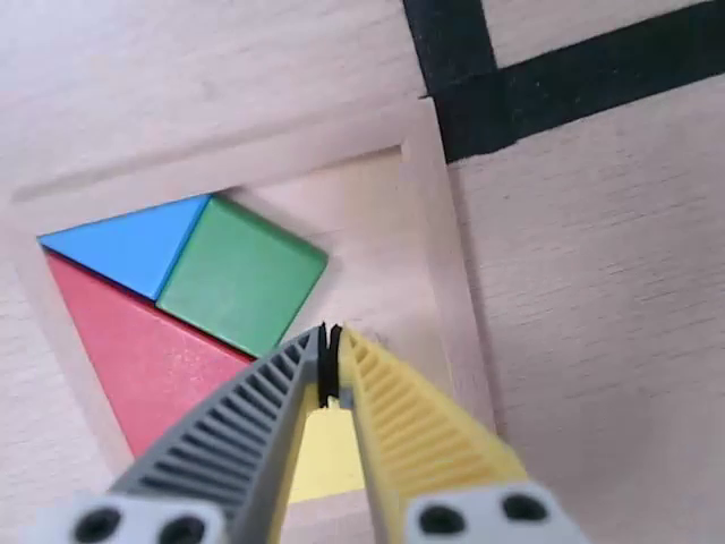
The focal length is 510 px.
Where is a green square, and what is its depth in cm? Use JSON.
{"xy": [242, 278], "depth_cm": 14.6}
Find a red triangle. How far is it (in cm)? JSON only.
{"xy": [156, 365], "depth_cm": 15.4}
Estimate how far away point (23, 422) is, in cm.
16.9
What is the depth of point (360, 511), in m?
0.179
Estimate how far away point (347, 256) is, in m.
0.149
